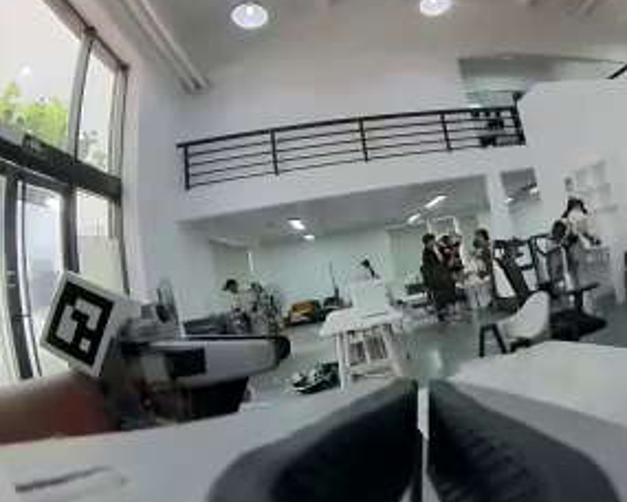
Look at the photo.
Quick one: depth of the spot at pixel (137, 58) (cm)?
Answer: Estimated at 463.7 cm.
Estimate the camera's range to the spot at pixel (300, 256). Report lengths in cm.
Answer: It's 841.4 cm away.
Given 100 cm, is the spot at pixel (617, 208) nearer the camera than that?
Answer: No
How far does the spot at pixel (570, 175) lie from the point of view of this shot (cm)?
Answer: Its depth is about 397.1 cm.
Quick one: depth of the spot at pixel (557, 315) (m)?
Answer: It's roughly 2.085 m from the lens.
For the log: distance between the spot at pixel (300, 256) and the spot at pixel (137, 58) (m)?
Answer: The distance is about 5.394 m.
